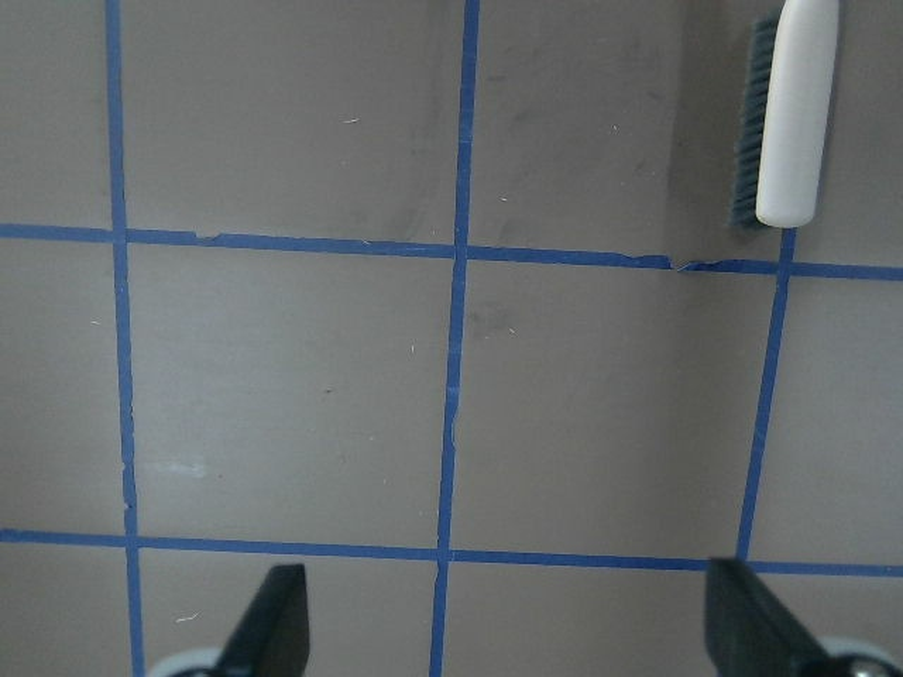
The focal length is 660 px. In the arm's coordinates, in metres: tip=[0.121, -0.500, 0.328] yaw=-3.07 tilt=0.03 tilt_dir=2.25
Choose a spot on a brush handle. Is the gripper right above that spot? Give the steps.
Brush handle: at (800, 81)
Spot straight below the gripper: (467, 362)
Error right in the picture ~ 0.206 m
Error up in the picture ~ 0.180 m
Picture right, in the arm's axes = (cos(yaw), sin(yaw)) = (cos(-3.07), sin(-3.07)) = (-0.997, -0.072)
Picture up, in the arm's axes = (-sin(yaw), cos(yaw)) = (0.072, -0.997)
Move = error right * picture right + error up * picture up = 0.206 * (-0.997, -0.072) + 0.180 * (0.072, -0.997) = (-0.192, -0.194) m
Goal = tip + move = (0.121, -0.500) + (-0.192, -0.194) = (-0.071, -0.694) m
Distance to move = sqrt((-0.192)**2 + (-0.194)**2) = 0.273 m
Lined up (within 0.02 m)? 0.273 >= 0.02, so no
